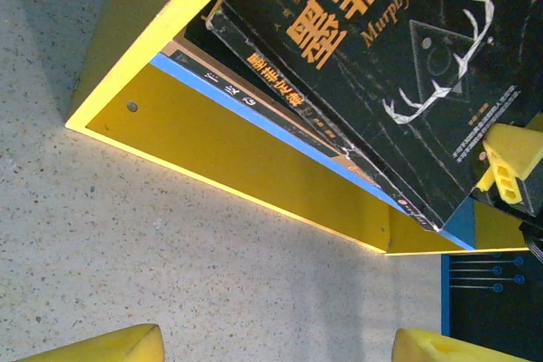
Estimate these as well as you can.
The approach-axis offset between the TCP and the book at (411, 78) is 15.8 centimeters.
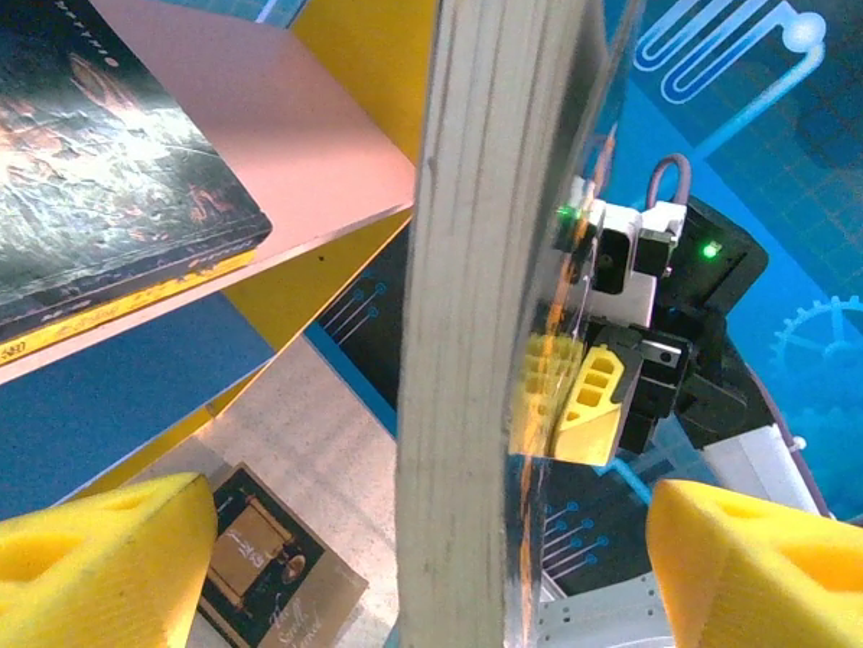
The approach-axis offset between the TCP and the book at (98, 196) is 11.4 centimeters.
